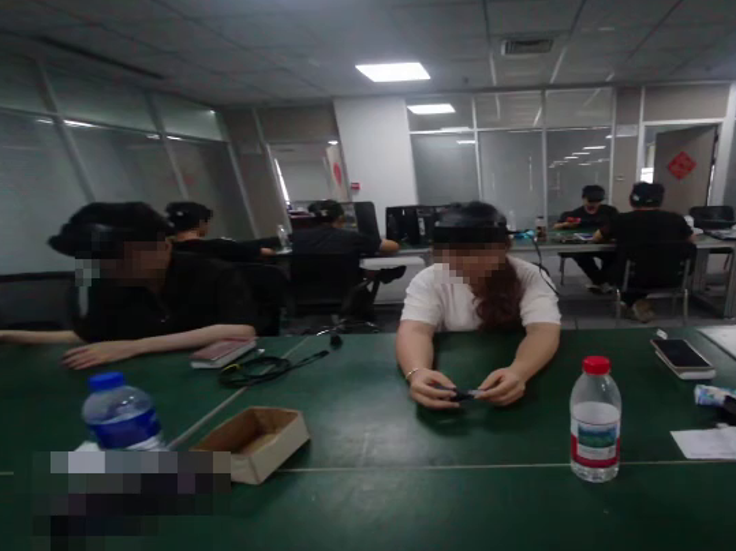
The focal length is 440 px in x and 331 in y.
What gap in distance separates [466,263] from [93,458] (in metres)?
0.829

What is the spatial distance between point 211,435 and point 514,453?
1.553 feet

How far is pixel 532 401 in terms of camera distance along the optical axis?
73.3cm

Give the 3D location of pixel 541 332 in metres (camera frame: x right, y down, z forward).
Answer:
(0.406, 0.178, 0.967)

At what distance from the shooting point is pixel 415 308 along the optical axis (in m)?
1.190

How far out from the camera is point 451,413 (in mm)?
765

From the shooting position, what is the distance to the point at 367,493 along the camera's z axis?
0.597 metres

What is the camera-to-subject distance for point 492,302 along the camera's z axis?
3.698 feet

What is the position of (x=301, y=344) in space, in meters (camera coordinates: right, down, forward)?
(-0.166, 0.251, 1.272)

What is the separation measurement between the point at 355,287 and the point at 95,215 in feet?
6.783

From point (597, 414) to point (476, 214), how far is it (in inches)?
26.71

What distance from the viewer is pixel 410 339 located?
106.4cm

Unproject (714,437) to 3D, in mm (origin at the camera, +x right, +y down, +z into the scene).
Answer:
(514, 328, 527)

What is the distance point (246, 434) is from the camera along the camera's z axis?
78.2cm

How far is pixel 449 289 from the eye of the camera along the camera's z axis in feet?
3.866

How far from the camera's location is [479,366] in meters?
0.939

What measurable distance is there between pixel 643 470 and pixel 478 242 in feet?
2.501
